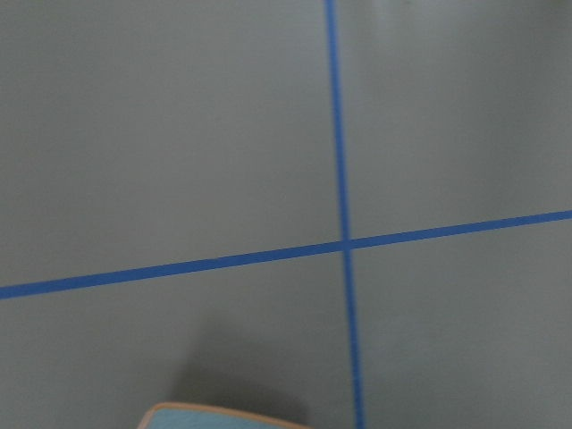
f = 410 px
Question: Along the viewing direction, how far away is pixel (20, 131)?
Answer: Seen from the camera, pixel (20, 131) lies at a depth of 35.1 centimetres.

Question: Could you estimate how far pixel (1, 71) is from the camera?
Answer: Relative to the camera, pixel (1, 71) sits at a depth of 34.7 centimetres.

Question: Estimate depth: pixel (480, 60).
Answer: In this image, the depth of pixel (480, 60) is roughly 46.1 centimetres.

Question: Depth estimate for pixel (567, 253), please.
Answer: Relative to the camera, pixel (567, 253) sits at a depth of 49.4 centimetres.

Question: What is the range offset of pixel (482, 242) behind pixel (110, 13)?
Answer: Pixel (482, 242) is farther from the camera than pixel (110, 13) by 9.6 centimetres.

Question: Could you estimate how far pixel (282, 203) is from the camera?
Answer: The distance from the camera to pixel (282, 203) is 40.8 centimetres.

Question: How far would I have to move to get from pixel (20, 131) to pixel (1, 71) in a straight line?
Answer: The vector from pixel (20, 131) to pixel (1, 71) has a length of 5.3 centimetres.

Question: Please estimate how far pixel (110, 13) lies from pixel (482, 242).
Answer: The direct distance between pixel (110, 13) and pixel (482, 242) works out to 44.1 centimetres.

